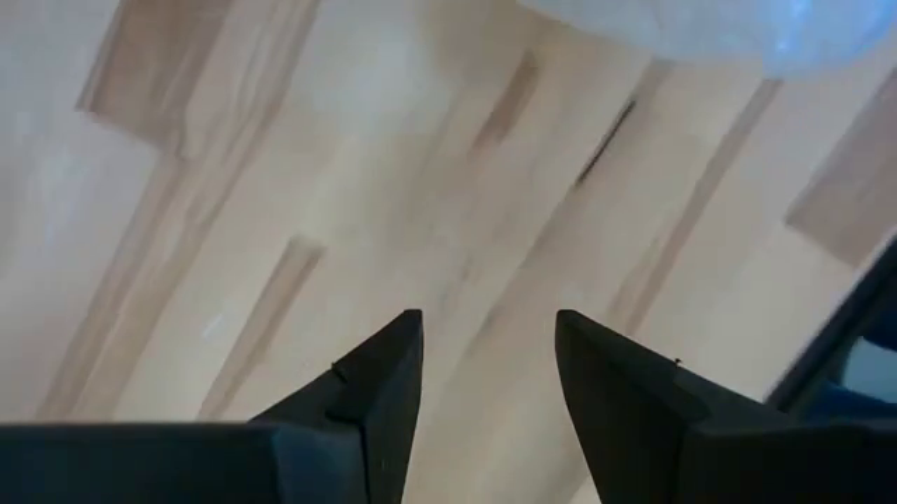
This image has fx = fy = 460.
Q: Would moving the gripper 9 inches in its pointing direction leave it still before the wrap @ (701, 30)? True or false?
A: False
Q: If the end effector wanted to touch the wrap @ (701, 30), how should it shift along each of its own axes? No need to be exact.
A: Right: 9 centimeters, up: 8 centimeters and forward: 10 centimeters
